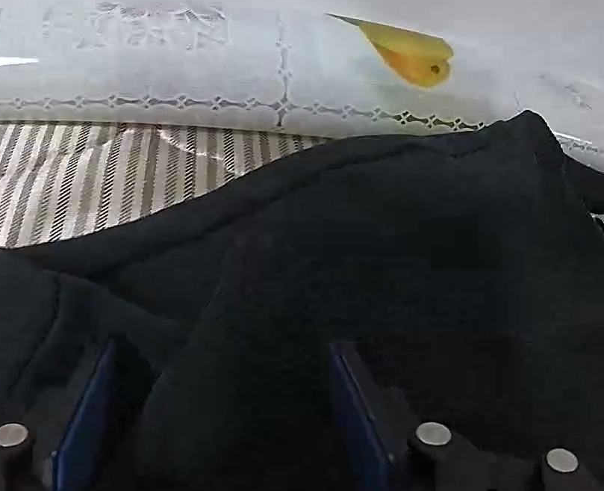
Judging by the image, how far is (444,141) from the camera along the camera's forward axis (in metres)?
0.177

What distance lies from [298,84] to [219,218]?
0.072 metres

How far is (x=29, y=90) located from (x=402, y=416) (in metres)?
0.174

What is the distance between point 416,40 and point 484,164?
0.077m

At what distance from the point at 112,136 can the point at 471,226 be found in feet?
0.478

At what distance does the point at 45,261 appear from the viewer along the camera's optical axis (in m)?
0.114

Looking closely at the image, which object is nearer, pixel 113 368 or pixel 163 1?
pixel 113 368

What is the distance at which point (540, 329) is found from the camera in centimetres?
14.9

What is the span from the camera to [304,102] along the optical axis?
183mm

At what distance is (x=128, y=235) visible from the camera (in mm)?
130

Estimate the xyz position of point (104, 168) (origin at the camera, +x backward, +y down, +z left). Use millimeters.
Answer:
(-166, -30, 76)

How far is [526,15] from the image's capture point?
226mm

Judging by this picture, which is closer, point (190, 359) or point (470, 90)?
point (190, 359)

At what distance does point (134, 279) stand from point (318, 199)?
0.206ft

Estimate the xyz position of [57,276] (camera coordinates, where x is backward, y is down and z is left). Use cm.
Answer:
(-11.0, 0.9, 6.4)

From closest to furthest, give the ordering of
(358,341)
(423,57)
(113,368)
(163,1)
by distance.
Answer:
(113,368) → (358,341) → (163,1) → (423,57)

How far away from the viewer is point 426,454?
7.6cm

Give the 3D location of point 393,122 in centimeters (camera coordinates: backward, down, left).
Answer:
(-19.4, -5.2, -4.1)

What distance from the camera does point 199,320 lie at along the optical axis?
0.121 meters

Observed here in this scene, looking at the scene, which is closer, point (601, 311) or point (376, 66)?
point (601, 311)

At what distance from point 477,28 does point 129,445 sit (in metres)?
0.258

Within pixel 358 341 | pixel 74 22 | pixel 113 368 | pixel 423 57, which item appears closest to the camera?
pixel 113 368

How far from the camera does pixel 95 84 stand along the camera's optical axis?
0.159 metres
